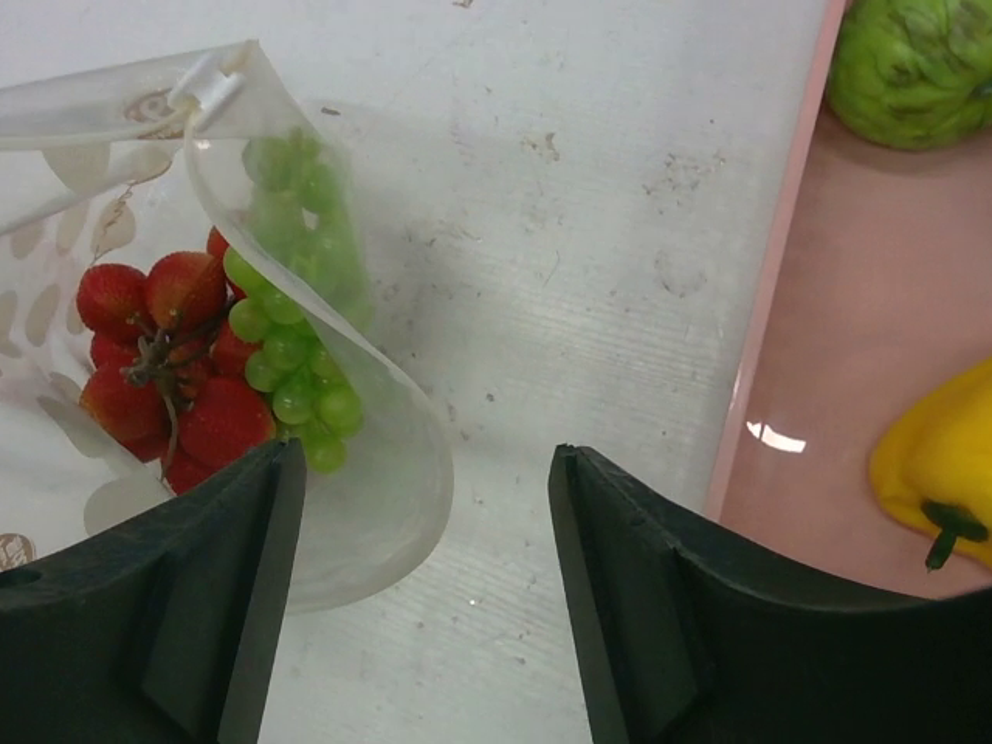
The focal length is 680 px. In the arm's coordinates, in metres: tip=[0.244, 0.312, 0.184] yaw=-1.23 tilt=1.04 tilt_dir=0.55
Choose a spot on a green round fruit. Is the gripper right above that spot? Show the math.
Green round fruit: at (943, 62)
Where the gripper would land: (551, 458)
Gap right in the image: about 0.145 m
Gap up in the image: about 0.132 m
Image right, in the arm's axes = (cos(yaw), sin(yaw)) = (cos(-1.23), sin(-1.23)) = (0.334, -0.942)
Image up, in the arm's axes = (-sin(yaw), cos(yaw)) = (0.942, 0.334)
Move = gap right * image right + gap up * image up = 0.145 * (0.334, -0.942) + 0.132 * (0.942, 0.334) = (0.173, -0.093) m
Target = tip + move = (0.244, 0.312) + (0.173, -0.093) = (0.417, 0.219) m
Distance to move = sqrt(0.173^2 + (-0.093)^2) = 0.196 m
Lined up (within 0.02 m)? 0.196 >= 0.02, so no
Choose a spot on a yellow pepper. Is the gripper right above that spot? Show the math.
Yellow pepper: at (983, 468)
Where the gripper would land: (551, 458)
Gap right in the image: about 0.145 m
Gap up in the image: about -0.004 m
Image right, in the arm's axes = (cos(yaw), sin(yaw)) = (cos(-1.23), sin(-1.23)) = (0.334, -0.942)
Image up, in the arm's axes = (-sin(yaw), cos(yaw)) = (0.942, 0.334)
Move = gap right * image right + gap up * image up = 0.145 * (0.334, -0.942) + (-0.004) * (0.942, 0.334) = (0.045, -0.138) m
Target = tip + move = (0.244, 0.312) + (0.045, -0.138) = (0.289, 0.174) m
Distance to move = sqrt(0.045^2 + (-0.138)^2) = 0.145 m
Lined up (within 0.02 m)? 0.145 >= 0.02, so no
